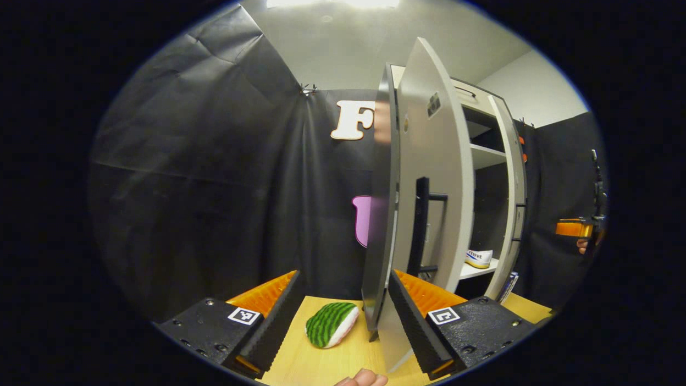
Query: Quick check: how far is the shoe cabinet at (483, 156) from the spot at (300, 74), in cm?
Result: They're about 125.9 centimeters apart.
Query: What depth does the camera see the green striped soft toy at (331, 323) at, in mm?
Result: Somewhere near 398 millimeters.
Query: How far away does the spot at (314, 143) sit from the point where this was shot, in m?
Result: It's 0.917 meters away.
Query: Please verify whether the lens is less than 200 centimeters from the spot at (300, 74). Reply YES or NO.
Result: YES
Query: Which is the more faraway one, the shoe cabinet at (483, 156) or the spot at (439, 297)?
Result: The shoe cabinet at (483, 156) is deeper.
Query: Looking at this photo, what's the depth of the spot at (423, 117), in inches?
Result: 9.4 inches, roughly.
